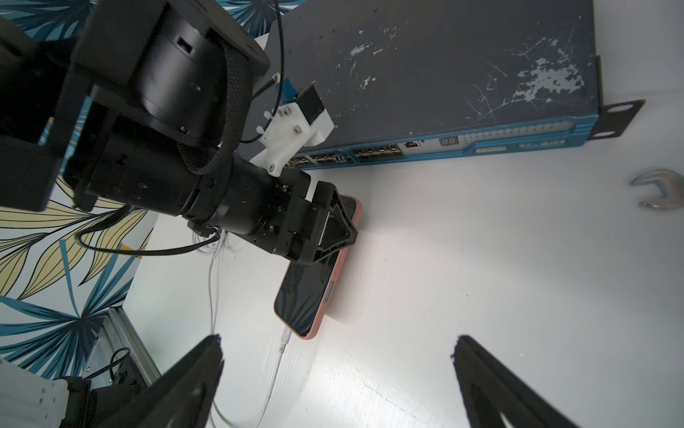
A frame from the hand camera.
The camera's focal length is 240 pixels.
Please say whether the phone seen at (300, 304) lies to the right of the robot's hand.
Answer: no
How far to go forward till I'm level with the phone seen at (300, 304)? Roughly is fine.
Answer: About 13 cm.
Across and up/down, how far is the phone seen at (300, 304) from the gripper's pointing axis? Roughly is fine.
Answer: Left 4 cm and down 11 cm.
